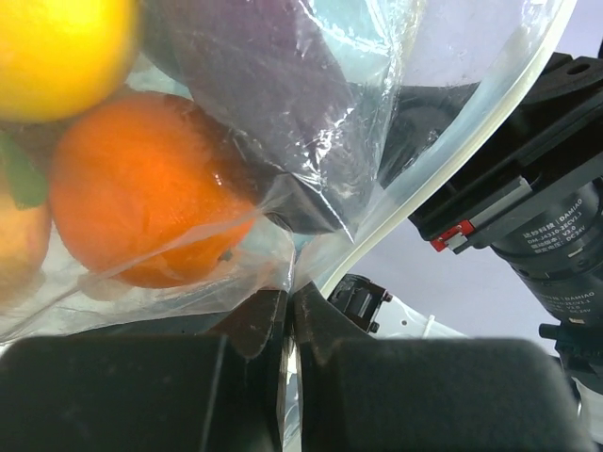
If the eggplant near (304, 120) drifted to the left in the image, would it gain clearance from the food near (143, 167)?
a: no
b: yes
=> a
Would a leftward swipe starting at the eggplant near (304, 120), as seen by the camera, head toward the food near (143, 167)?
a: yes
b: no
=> a
